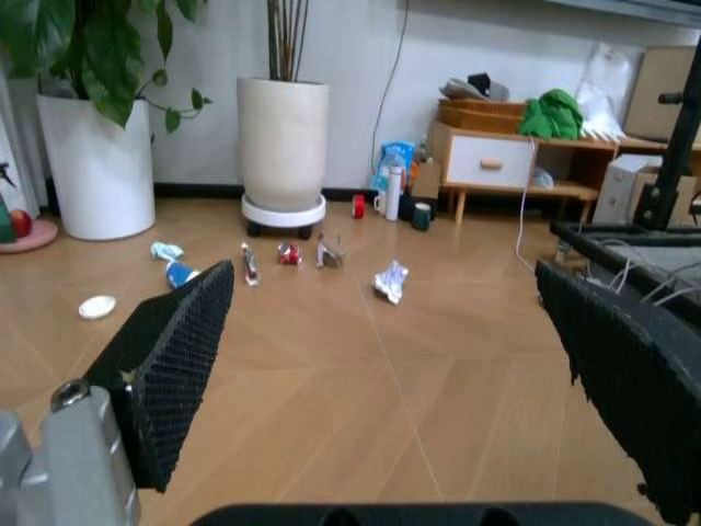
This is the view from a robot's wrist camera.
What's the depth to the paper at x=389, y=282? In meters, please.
I'd say 1.26 meters.

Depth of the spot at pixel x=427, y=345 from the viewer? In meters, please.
I'd estimate 1.05 meters.

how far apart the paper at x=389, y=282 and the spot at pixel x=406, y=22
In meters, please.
Straight line: 1.24 meters.

